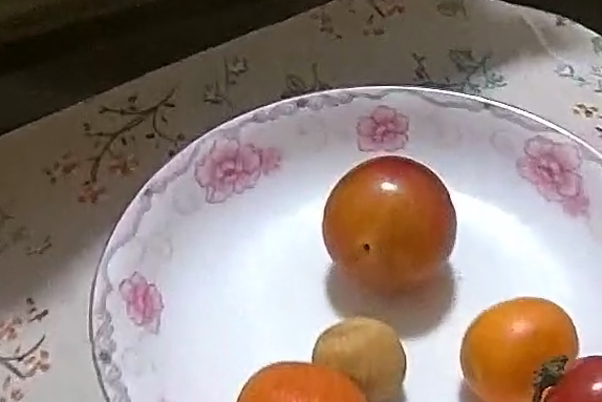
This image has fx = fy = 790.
> If a level laser beam moves downward across the image from its top, which of the large tomato at x=389, y=223 or the small brown fruit at x=359, y=357 does it cross first? Answer in JSON.
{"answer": "the large tomato"}
> If the photo were read like a map with north at the top, which of the small brown fruit at x=359, y=357 or the large tomato at x=389, y=223 would be further north? Answer in JSON.
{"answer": "the large tomato"}
